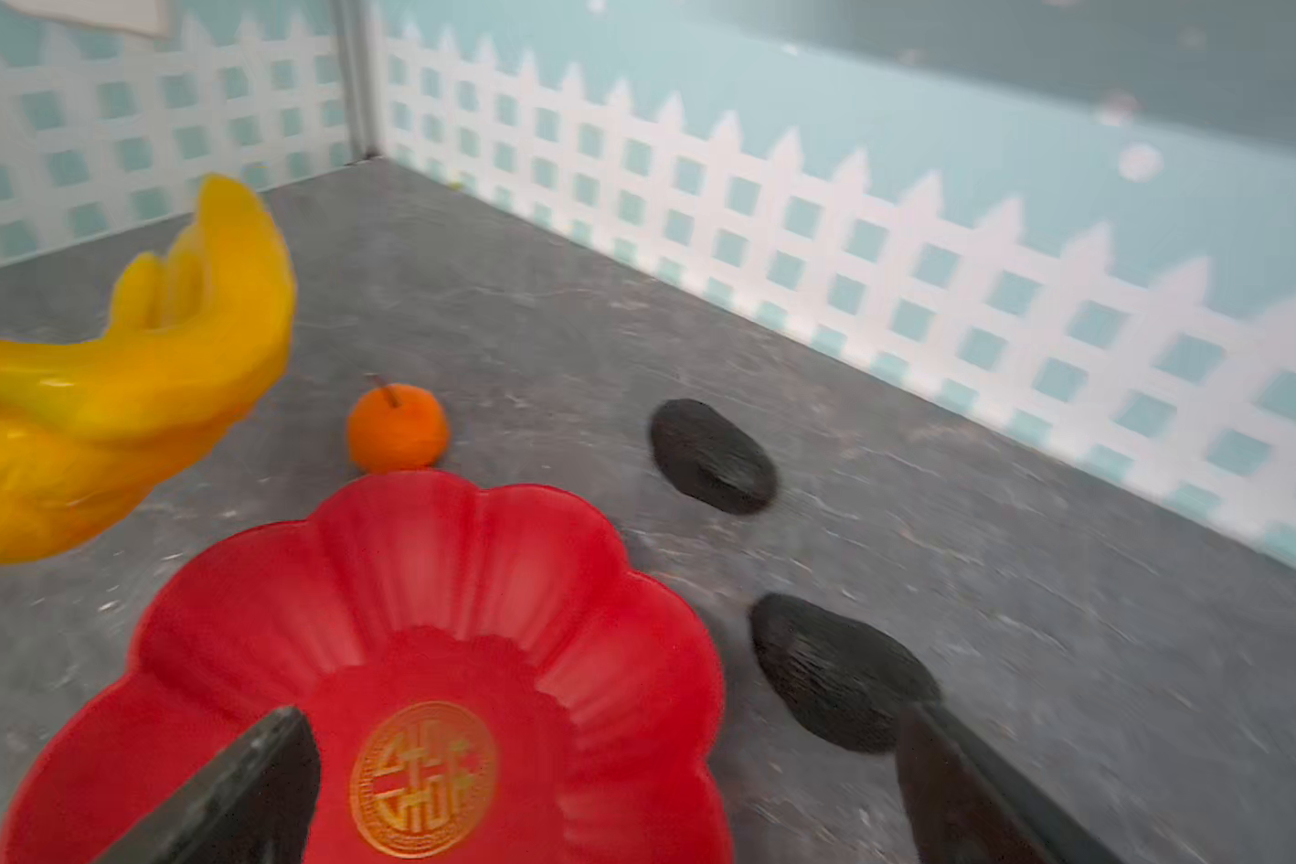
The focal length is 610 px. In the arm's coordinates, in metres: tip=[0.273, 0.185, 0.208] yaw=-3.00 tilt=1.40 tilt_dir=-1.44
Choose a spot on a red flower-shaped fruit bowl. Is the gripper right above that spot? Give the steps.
Red flower-shaped fruit bowl: at (503, 681)
Where the gripper would land: below the image
Gap right in the image: about -0.029 m
Gap up in the image: about 0.123 m
Image right, in the arm's axes = (cos(yaw), sin(yaw)) = (cos(-3.00), sin(-3.00)) = (-0.990, -0.141)
Image up, in the arm's axes = (-sin(yaw), cos(yaw)) = (0.141, -0.990)
Move = gap right * image right + gap up * image up = -0.029 * (-0.990, -0.141) + 0.123 * (0.141, -0.990) = (0.046, -0.118) m
Goal = tip + move = (0.273, 0.185) + (0.046, -0.118) = (0.319, 0.067) m
Distance to move = sqrt(0.046^2 + (-0.118)^2) = 0.127 m
Lined up (within 0.02 m)? 0.127 >= 0.02, so no
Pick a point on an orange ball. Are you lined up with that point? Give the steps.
Orange ball: at (398, 430)
Where the gripper would land: below the image
Gap right in the image: about -0.110 m
Gap up in the image: about 0.251 m
Image right, in the arm's axes = (cos(yaw), sin(yaw)) = (cos(-3.00), sin(-3.00)) = (-0.990, -0.141)
Image up, in the arm's axes = (-sin(yaw), cos(yaw)) = (0.141, -0.990)
Move = gap right * image right + gap up * image up = -0.110 * (-0.990, -0.141) + 0.251 * (0.141, -0.990) = (0.144, -0.233) m
Goal = tip + move = (0.273, 0.185) + (0.144, -0.233) = (0.417, -0.048) m
Distance to move = sqrt(0.144^2 + (-0.233)^2) = 0.274 m
Lined up (within 0.02 m)? 0.274 >= 0.02, so no
